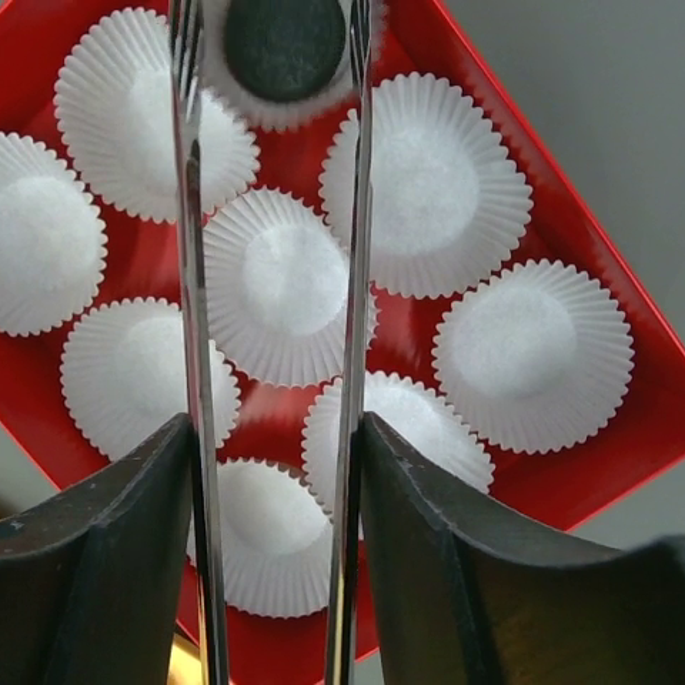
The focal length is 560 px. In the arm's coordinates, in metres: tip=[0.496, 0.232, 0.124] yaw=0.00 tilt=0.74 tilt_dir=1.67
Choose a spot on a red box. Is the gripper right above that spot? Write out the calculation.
Red box: pixel (668, 414)
Where the gripper would land: (293, 375)
Error right in the picture ≈ 0.131 m
Error up in the picture ≈ -0.008 m
Picture right, in the arm's axes = (cos(yaw), sin(yaw)) = (cos(0.00), sin(0.00)) = (1.000, 0.000)
Picture up, in the arm's axes = (-sin(yaw), cos(yaw)) = (0.000, 1.000)
Move = error right × picture right + error up × picture up = 0.131 × (1.000, 0.000) + (-0.008) × (0.000, 1.000) = (0.131, -0.008) m
Goal = tip + move = (0.496, 0.232) + (0.131, -0.008) = (0.627, 0.224) m
Distance to move = √(0.131² + (-0.008)²) = 0.131 m
Lined up (within 0.02 m)? 0.131 ≥ 0.02, so no
